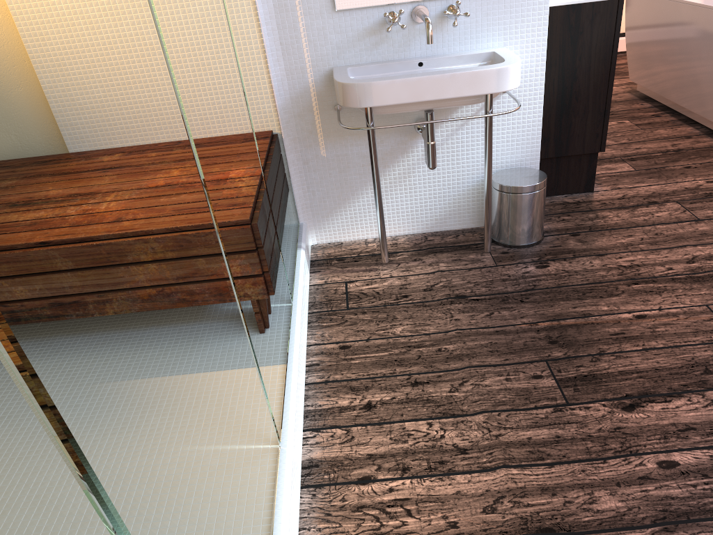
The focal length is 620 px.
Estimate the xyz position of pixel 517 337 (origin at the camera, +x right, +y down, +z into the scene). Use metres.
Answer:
(0.53, 0.15, 2.03)

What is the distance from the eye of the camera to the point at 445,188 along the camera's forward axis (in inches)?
104

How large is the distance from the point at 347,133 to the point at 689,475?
1.70 metres

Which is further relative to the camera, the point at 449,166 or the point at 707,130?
the point at 707,130

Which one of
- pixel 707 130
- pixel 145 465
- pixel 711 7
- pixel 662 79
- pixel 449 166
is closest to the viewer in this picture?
pixel 145 465

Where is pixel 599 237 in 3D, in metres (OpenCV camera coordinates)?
(1.01, -0.23, 2.56)

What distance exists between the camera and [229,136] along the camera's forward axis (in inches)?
54.9

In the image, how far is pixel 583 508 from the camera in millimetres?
1458

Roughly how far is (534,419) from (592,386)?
23 centimetres

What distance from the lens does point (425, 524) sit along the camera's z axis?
147 cm

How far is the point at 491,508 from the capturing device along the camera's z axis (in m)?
1.48

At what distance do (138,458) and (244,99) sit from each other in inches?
47.9

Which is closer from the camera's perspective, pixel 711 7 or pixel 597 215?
pixel 597 215

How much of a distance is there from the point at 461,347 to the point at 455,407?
29cm

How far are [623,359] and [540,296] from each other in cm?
42

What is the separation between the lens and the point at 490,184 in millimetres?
2305

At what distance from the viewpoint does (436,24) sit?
229 centimetres

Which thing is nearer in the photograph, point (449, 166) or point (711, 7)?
point (449, 166)

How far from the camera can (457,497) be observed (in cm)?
152

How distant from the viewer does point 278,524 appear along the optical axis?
4.44ft

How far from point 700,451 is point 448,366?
72 cm

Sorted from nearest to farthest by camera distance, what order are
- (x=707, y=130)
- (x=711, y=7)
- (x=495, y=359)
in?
(x=495, y=359), (x=711, y=7), (x=707, y=130)

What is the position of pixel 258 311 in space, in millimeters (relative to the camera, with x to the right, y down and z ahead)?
(-232, 46, 1466)
